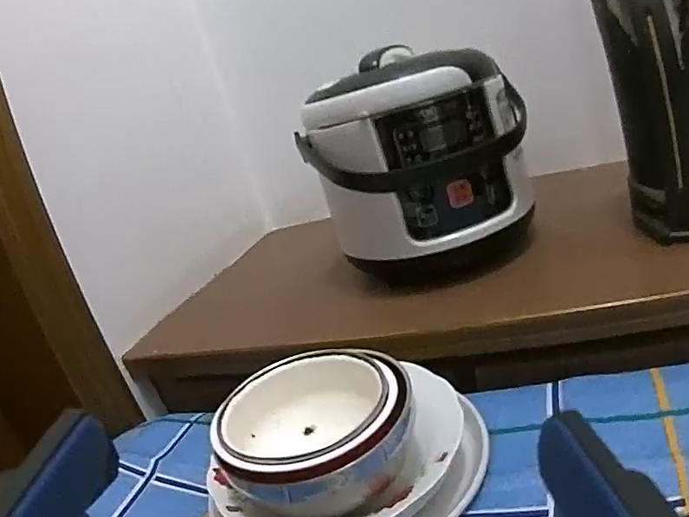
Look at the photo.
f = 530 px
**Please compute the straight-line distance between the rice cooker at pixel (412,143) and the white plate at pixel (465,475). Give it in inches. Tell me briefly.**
Straight line: 10.7in.

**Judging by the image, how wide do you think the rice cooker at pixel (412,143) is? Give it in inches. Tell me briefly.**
Around 8.2in, I'd say.

